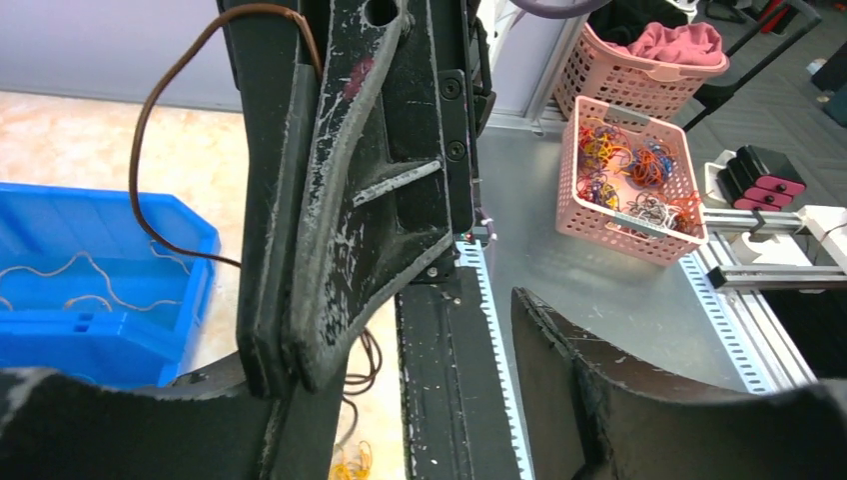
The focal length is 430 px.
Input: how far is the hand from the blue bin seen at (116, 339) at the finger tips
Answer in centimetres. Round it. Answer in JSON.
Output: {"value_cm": 35}
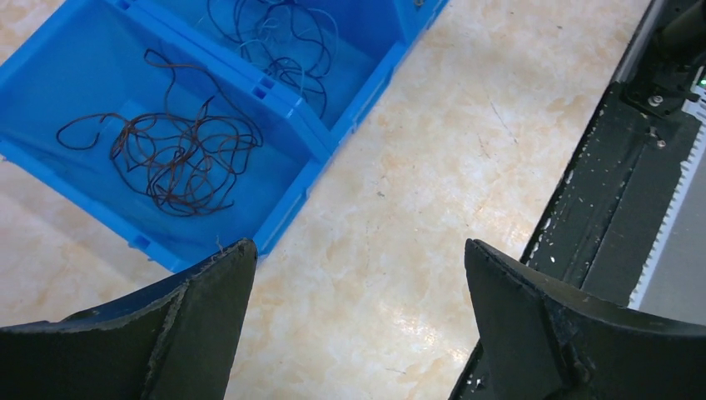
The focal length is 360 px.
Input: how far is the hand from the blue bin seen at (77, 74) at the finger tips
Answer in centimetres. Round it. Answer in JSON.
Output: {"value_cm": 32}
